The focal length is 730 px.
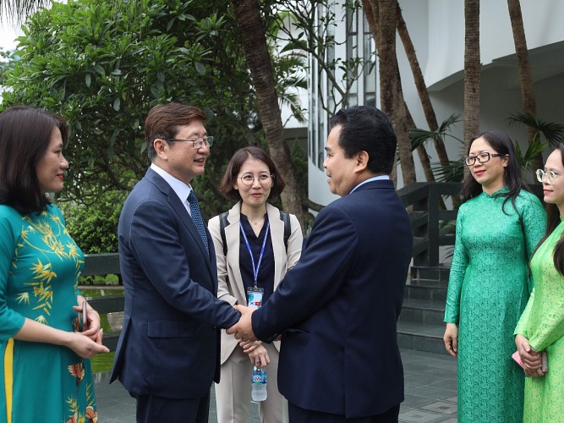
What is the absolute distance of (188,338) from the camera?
3023 millimetres

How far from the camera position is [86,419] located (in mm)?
2932

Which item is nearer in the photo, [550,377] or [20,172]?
[20,172]

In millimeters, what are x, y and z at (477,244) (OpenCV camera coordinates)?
(1057, 176, 3964)

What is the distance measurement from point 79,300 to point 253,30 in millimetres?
4708

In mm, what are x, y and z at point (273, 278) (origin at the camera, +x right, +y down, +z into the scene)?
(-47, 372, 4063)

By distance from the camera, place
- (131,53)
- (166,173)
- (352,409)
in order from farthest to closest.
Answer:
(131,53)
(166,173)
(352,409)

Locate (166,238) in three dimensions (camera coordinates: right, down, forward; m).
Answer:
(-0.46, 0.11, 2.95)

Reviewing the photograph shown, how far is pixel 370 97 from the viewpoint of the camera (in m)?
12.8

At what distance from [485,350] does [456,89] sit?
9.31 m

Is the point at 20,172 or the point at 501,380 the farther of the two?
the point at 501,380

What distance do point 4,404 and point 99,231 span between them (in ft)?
60.0

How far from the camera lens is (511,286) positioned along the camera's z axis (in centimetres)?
386

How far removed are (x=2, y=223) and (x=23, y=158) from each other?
25 cm

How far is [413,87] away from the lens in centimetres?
1221

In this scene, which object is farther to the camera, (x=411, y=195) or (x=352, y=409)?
(x=411, y=195)

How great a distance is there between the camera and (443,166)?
10.3 meters

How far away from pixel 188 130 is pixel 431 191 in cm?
670

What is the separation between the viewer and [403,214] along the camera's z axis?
9.35ft

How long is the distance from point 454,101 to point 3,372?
1096 centimetres

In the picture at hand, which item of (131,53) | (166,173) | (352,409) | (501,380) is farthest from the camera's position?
(131,53)

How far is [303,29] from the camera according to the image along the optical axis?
11.7 meters

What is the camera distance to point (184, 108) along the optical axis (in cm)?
324
